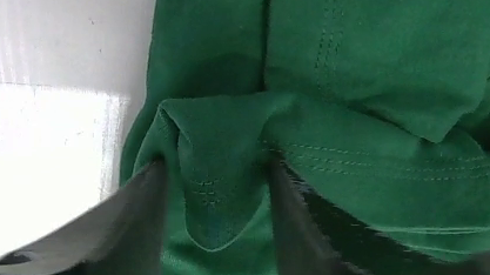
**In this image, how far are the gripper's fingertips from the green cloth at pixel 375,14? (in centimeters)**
7.0 cm

